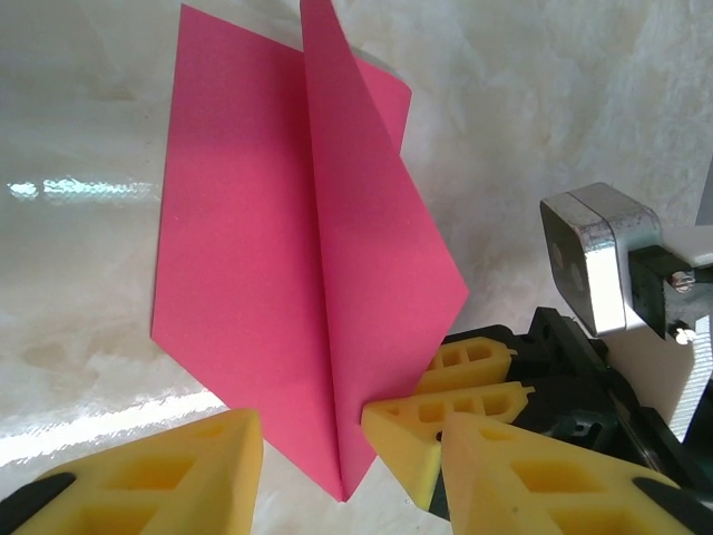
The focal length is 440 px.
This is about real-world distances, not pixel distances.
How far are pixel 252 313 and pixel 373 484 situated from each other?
132 millimetres

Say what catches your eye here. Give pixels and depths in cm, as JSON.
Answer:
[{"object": "paper", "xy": [290, 279], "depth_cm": 17.0}]

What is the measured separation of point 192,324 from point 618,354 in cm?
15.3

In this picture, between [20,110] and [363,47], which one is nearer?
[20,110]

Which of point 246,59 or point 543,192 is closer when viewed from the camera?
point 246,59

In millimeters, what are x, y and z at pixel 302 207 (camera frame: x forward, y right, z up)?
(166, -18, 24)

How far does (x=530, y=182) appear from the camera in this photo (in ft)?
0.867

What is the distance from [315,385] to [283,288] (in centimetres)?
4.9

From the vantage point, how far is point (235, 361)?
6.43 inches

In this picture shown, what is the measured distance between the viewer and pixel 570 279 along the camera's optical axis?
0.141m

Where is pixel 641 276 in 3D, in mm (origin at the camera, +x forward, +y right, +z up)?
(118, 79, -2)

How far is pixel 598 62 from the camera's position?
0.285m

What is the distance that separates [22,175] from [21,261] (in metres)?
0.023

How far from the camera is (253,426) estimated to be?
8.5cm

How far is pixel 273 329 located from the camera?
6.71 inches

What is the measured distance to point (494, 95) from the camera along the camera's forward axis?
0.224 m

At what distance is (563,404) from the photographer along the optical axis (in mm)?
139

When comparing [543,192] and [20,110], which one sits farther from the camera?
[543,192]
